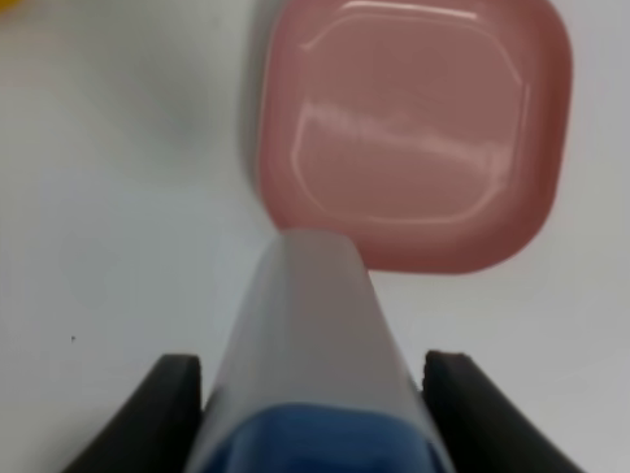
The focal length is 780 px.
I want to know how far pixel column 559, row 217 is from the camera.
36.9 cm.
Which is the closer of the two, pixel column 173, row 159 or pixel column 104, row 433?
Should be pixel column 104, row 433.
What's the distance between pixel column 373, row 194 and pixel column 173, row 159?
Close to 9.1 cm.
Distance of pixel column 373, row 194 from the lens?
It's roughly 35.4 cm from the lens.
